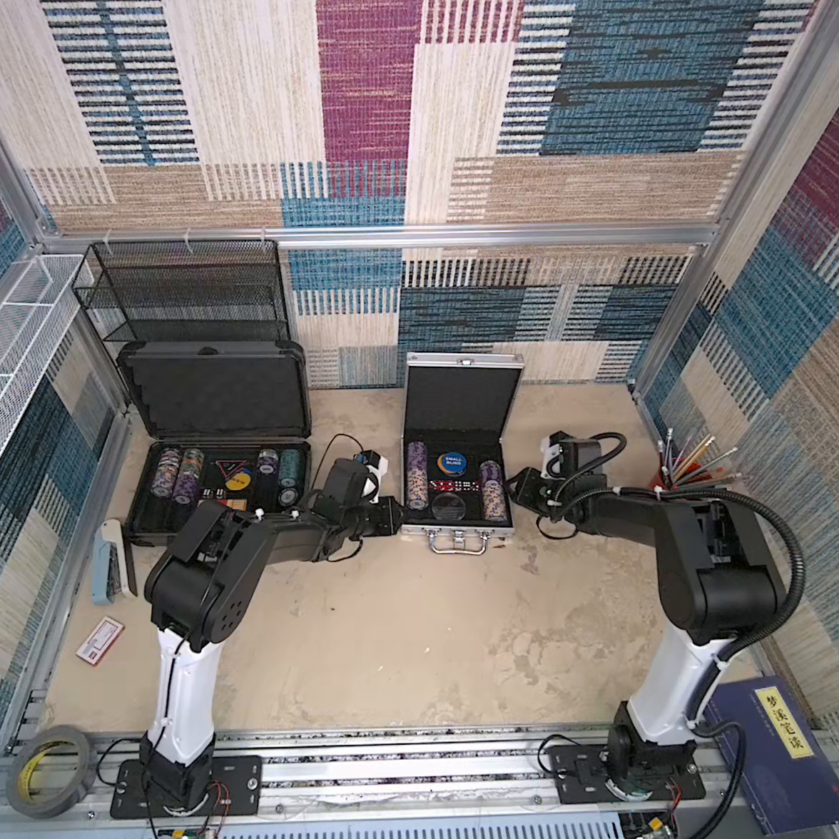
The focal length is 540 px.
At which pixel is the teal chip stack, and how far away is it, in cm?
(291, 459), 105.9 cm
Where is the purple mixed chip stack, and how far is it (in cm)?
(185, 486), 102.1 cm
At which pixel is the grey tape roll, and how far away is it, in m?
(78, 738), 0.771 m
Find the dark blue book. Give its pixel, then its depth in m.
(792, 780), 0.741 m
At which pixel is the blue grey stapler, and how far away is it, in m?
(110, 561), 0.939 m
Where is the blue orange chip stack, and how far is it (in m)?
(162, 485), 1.022 m
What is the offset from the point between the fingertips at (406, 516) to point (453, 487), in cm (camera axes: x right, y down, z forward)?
9.5, -4.9, 4.8
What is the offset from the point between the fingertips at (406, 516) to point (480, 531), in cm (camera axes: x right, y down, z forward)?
13.1, 2.4, -2.2
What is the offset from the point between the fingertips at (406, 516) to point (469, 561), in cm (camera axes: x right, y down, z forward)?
11.0, 7.8, -2.6
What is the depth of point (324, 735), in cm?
82.0
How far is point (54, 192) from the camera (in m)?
0.898
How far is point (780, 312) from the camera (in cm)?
84.8
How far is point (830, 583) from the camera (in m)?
0.773
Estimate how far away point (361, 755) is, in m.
0.788
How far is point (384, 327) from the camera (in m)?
1.142
